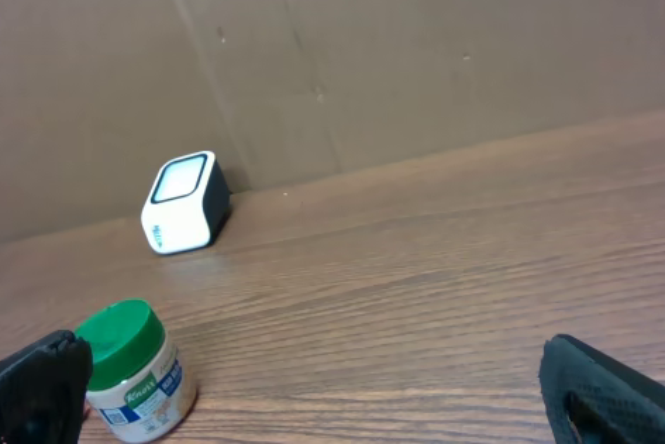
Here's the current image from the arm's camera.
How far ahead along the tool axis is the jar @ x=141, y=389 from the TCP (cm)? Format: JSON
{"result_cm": 15.0}
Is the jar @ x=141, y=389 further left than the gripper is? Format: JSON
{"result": true}
